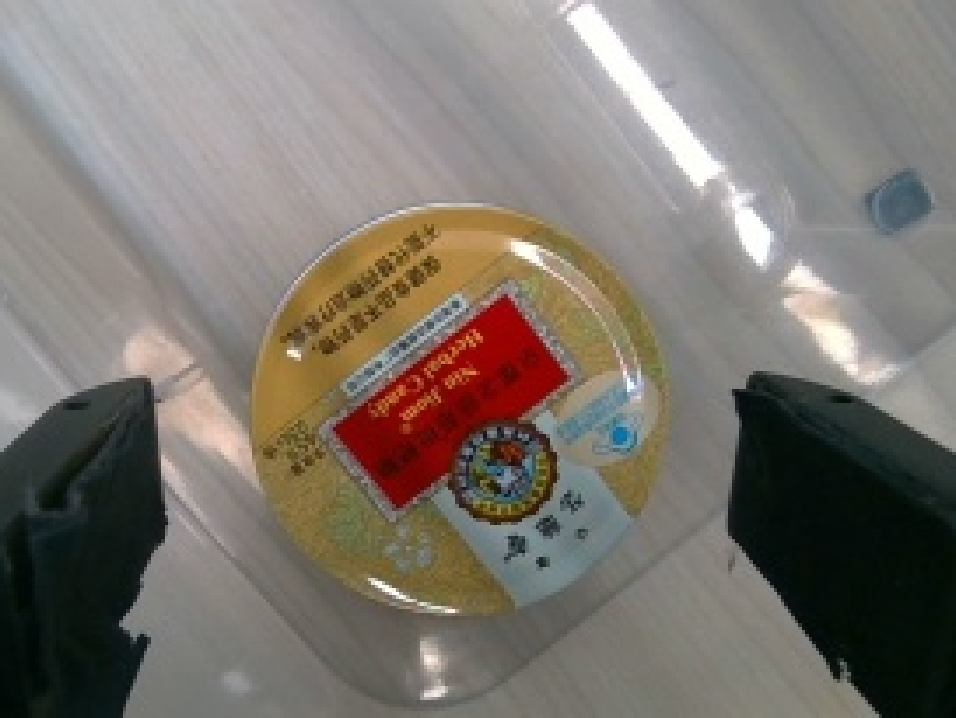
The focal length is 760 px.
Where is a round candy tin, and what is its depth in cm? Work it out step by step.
Position in the image: (456, 408)
Edges: (253, 411), (663, 411)
Span in pixels = 663 − 253 = 410 px
Physical span ≈ 6.8 cm
Depth = focal length × physical span ÷ span in pixels = 760 × 6.8 ÷ 410 = 12.6 cm
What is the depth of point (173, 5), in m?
0.142
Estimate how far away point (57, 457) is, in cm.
7.5
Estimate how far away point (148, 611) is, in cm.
15.6
